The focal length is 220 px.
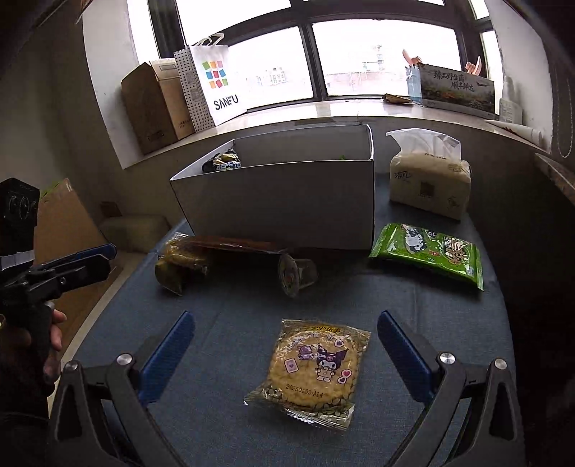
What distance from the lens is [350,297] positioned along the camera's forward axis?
0.224 m

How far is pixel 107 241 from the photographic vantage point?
101.1cm

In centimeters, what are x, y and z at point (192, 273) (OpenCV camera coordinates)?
(-13.5, 3.7, 30.5)

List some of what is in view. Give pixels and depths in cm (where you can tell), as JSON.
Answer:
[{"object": "white box", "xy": [288, 200], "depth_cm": 25.8}, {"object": "printed carton", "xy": [456, 89]}, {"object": "tissue pack", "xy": [429, 179], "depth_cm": 26.6}, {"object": "round yellow cracker pack", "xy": [313, 368], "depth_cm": 15.7}, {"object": "long brown pack", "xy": [230, 245], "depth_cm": 26.4}, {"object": "green pack", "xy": [428, 251], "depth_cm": 22.4}]

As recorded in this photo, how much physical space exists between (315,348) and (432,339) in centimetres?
11.4

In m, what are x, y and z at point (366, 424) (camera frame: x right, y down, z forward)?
(0.066, 0.139, 0.125)

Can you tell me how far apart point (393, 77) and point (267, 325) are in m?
1.044

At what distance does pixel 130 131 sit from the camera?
69.9 cm

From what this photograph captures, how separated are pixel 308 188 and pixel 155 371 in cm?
22.1

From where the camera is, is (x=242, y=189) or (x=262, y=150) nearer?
(x=242, y=189)

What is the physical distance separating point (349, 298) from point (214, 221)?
0.726ft

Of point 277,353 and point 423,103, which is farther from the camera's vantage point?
point 423,103

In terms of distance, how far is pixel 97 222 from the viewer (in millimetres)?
1002

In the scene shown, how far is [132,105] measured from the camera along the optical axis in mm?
619

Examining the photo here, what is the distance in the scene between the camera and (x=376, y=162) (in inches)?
16.95

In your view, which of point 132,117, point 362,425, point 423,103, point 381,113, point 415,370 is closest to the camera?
point 415,370

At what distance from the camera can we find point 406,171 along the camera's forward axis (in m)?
0.286

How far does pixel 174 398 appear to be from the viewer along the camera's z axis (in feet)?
0.544
